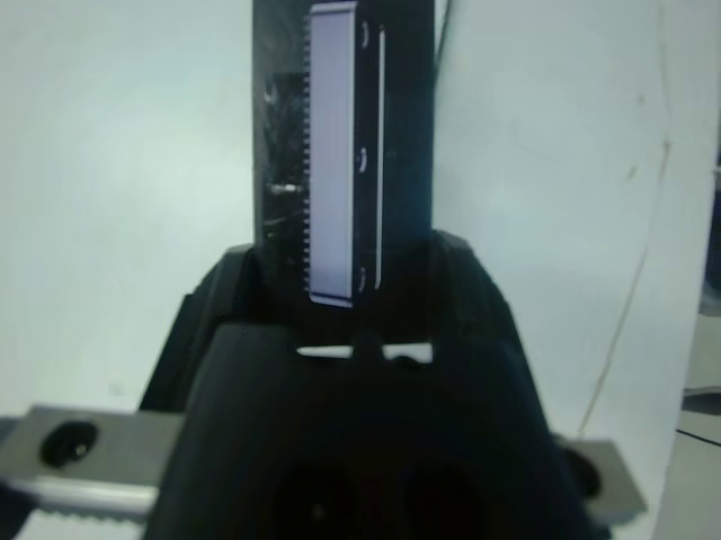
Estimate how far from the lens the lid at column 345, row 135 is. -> 9.3 cm
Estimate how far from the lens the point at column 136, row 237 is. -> 17.8 cm
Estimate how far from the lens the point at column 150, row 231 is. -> 17.9 cm
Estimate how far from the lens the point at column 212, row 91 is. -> 18.5 cm
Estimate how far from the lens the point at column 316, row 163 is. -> 9.6 cm
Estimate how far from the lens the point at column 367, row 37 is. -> 9.2 cm
